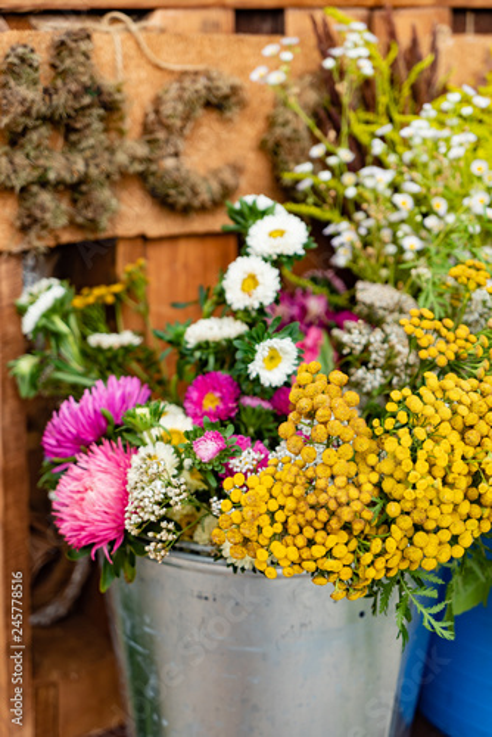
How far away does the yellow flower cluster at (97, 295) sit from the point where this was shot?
Approx. 125.2 cm
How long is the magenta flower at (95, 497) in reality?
Approx. 9.7 cm
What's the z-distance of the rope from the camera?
Approx. 119.9 cm
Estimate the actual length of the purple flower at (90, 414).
Approx. 10.8 cm
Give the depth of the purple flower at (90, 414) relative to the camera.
Approx. 109.1 cm
